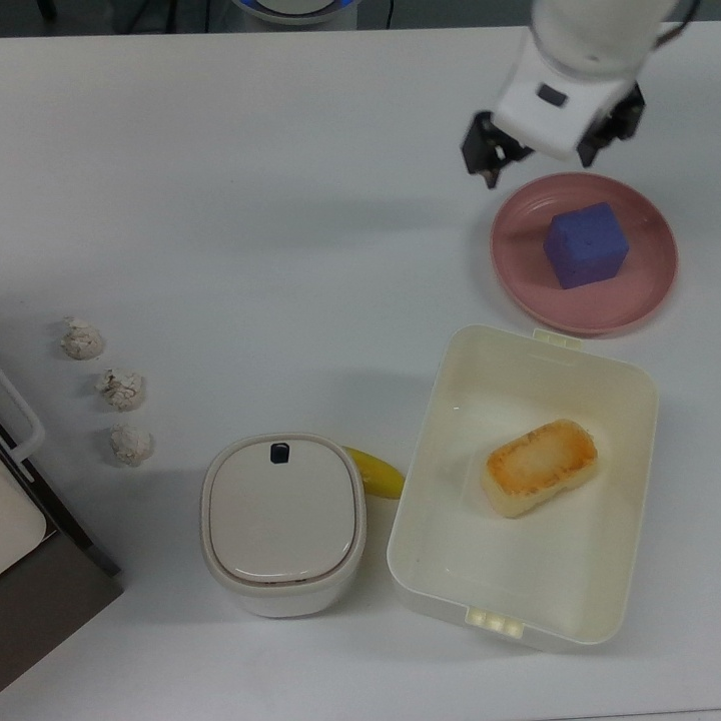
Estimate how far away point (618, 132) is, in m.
0.79
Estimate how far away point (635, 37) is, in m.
0.58
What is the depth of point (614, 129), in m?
0.79
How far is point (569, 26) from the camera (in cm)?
58.7
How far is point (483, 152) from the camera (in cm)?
75.5
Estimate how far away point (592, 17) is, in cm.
56.4
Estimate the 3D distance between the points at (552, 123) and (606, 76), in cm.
4.7
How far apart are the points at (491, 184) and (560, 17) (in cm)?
24.7
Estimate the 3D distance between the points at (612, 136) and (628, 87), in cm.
14.4
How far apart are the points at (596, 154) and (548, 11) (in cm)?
24.4
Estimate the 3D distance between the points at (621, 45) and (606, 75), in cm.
2.9
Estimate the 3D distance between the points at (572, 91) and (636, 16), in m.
0.08
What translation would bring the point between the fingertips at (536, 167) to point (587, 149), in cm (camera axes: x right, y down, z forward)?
4.3, -1.2, -2.0
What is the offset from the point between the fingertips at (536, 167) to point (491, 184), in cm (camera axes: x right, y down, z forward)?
-4.4, 1.9, -1.3
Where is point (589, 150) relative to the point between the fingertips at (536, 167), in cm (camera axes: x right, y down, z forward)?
4.4, -1.1, -2.3
